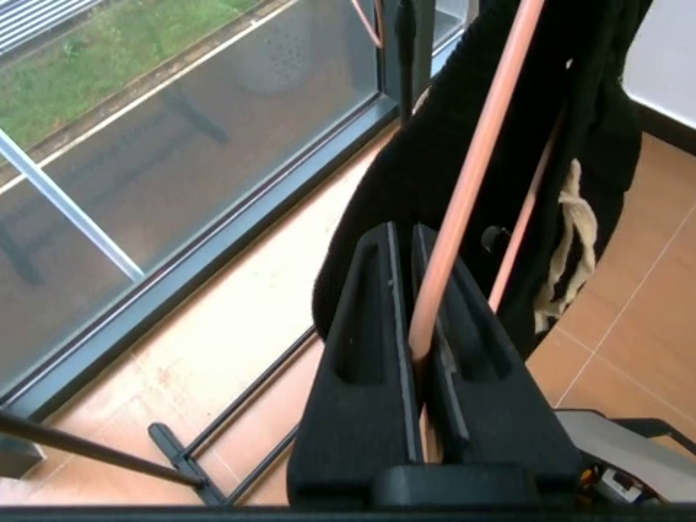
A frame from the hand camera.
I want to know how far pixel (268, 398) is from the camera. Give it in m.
1.225m from the camera.

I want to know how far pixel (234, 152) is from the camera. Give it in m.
1.320m from the camera.

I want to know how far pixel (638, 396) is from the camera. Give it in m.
1.148m from the camera.

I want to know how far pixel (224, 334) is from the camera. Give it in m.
1.331m from the camera.

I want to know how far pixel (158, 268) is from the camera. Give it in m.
1.376m from the camera.

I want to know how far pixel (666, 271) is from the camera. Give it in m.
1.334m from the camera.

